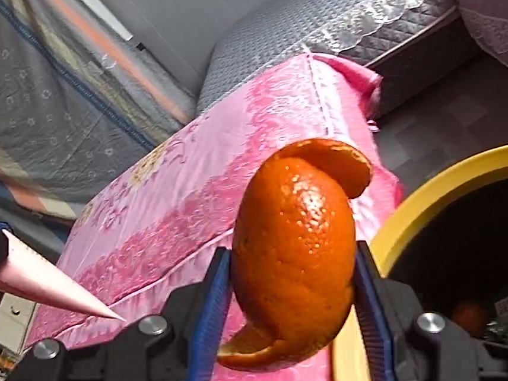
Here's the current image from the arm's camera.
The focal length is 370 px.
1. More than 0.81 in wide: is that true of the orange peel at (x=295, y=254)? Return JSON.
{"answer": true}
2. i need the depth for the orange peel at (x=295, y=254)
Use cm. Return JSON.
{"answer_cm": 9.8}
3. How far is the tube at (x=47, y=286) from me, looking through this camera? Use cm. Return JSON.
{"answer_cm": 15.0}
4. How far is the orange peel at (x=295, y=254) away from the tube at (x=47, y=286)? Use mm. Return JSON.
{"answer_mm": 142}
